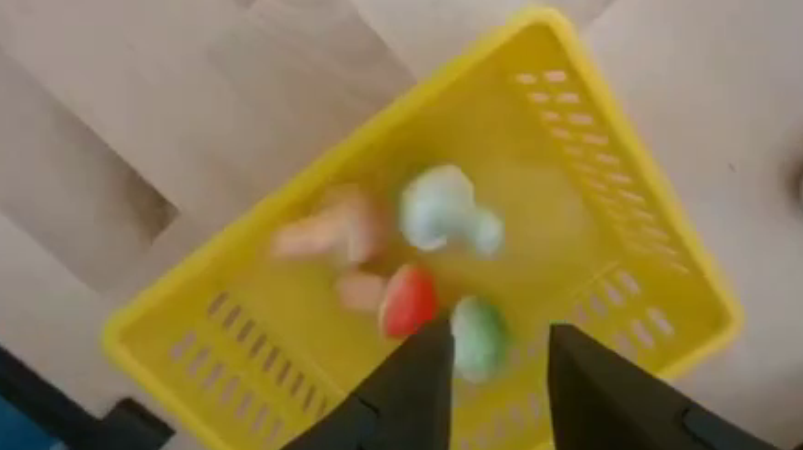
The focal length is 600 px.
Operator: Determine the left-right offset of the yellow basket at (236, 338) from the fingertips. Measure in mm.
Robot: left 85 mm
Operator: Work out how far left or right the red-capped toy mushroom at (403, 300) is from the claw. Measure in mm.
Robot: left 27 mm
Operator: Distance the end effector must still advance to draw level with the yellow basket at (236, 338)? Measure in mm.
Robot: 83 mm
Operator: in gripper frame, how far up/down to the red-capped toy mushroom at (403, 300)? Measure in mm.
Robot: down 33 mm
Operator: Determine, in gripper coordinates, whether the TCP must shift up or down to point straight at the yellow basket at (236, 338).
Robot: down
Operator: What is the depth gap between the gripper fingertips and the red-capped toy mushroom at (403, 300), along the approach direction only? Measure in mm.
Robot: 86 mm
